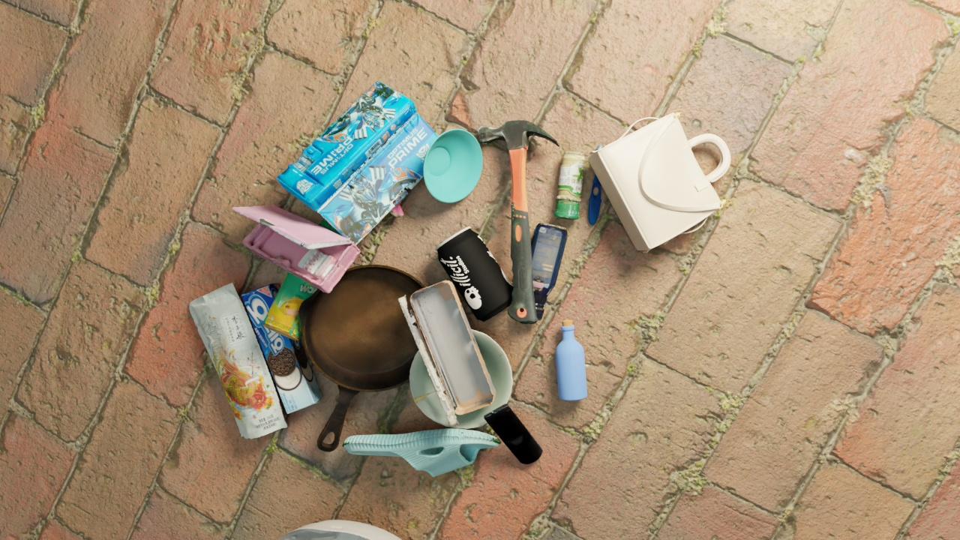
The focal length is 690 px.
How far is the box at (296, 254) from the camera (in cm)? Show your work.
Edges: (234, 207), (346, 271)
Actual span across the view ≈ 21.0 cm
Span in the image = sqrt((346 - 234)^2 + (271 - 207)^2) = 129 px
Distance = focal length * actual span / span in the image = 690 * 21.0 / 129 = 112.3 cm
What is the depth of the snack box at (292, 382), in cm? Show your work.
Edges: (258, 288), (305, 408)
Actual span across the view ≈ 22.7 cm
Span in the image = sqrt((305 - 258)^2 + (408 - 288)^2) = 129 px
Distance = focal length * actual span / span in the image = 690 * 22.7 / 129 = 121.4 cm
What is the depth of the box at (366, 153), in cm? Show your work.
Edges: (309, 208), (414, 103)
Actual span across the view ≈ 24.1 cm
Span in the image = sqrt((414 - 309)^2 + (208 - 103)^2) = 148 px
Distance = focal length * actual span / span in the image = 690 * 24.1 / 148 = 112.4 cm
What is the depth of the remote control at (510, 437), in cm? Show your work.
Edges: (494, 409), (535, 462)
Actual span across the view ≈ 11.1 cm
Span in the image = sqrt((535 - 494)^2 + (462 - 409)^2) = 67 px
Distance = focal length * actual span / span in the image = 690 * 11.1 / 67 = 114.3 cm
